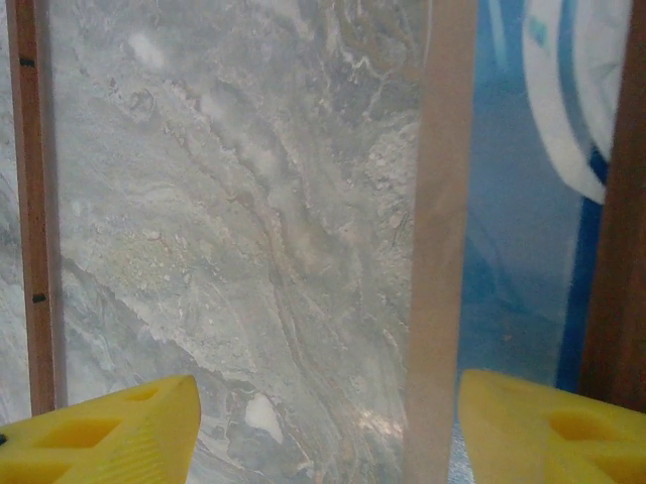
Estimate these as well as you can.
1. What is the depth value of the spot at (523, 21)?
97 mm
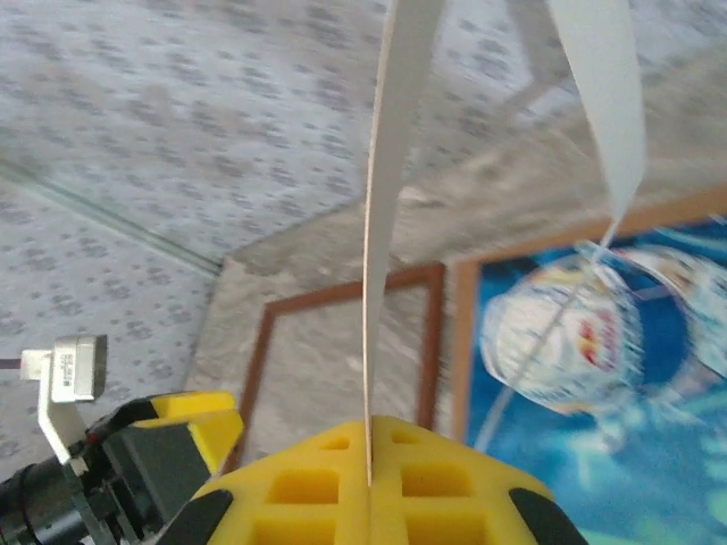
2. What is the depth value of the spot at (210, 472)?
265 mm
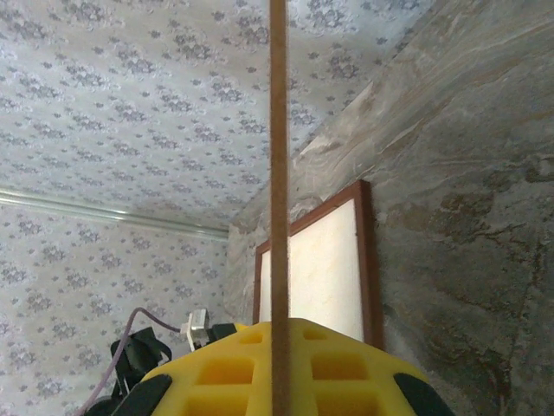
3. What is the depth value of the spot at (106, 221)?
898 mm
